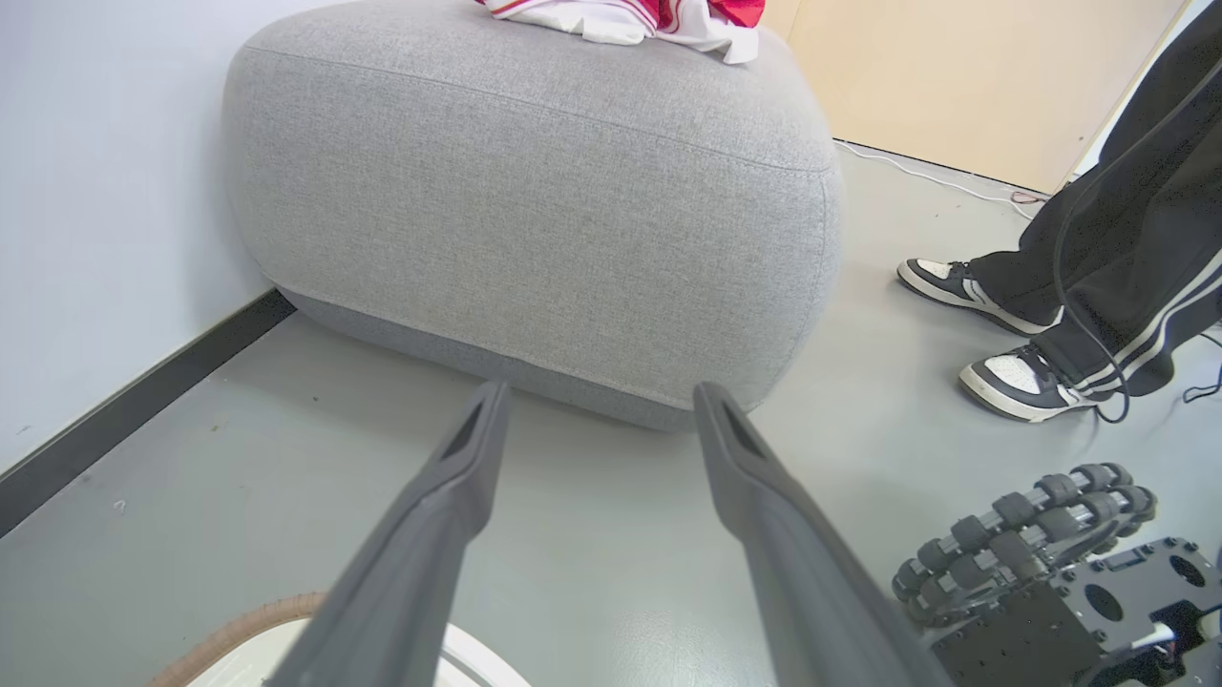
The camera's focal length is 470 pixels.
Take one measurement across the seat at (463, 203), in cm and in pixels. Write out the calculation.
Real size ≈ 50.1 cm
Endpoints: (226, 176), (838, 246)
Apparent size = √((838 - 226)² + (246 - 176)²) = 616 px
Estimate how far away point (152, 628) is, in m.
0.308
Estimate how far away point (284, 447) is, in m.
0.435
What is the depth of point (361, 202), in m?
0.367
